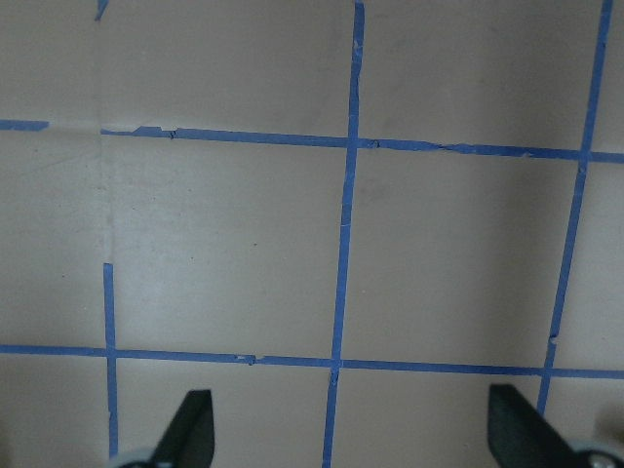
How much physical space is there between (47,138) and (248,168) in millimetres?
202

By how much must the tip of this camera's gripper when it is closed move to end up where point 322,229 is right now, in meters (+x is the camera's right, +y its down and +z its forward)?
(-0.003, -0.062, 0.314)

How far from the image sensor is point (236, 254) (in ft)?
1.568

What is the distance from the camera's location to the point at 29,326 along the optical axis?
1.605 ft

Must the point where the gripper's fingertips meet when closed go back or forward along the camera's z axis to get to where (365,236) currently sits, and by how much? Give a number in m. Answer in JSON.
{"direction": "forward", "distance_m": 0.316}

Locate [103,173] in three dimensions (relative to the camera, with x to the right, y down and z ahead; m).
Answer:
(-0.213, -0.062, 0.459)

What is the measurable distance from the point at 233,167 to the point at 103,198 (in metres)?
0.137

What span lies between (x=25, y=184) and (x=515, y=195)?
50.2 cm

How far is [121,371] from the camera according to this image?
50.1 centimetres

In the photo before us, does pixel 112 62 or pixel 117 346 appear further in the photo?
pixel 117 346

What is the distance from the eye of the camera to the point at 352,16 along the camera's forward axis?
43.5 centimetres

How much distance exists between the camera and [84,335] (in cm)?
49.2

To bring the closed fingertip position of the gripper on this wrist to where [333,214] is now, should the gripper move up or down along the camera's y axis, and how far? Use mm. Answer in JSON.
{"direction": "up", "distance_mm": 78}

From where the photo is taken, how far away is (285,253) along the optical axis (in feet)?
1.569

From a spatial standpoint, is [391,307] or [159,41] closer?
[159,41]

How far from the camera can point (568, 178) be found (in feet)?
1.534

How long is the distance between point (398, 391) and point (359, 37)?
37.8cm

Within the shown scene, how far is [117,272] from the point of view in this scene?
0.479m

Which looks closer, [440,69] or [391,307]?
[440,69]

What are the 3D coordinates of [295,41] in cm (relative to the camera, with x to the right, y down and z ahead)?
(-1.7, -18.6, 43.8)

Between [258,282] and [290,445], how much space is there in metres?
0.198

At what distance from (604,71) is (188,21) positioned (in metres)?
0.411

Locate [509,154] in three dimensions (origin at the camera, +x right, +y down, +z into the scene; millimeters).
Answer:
(199, -81, 462)

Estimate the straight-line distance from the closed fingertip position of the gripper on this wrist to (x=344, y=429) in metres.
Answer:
0.396

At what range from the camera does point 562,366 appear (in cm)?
50.8
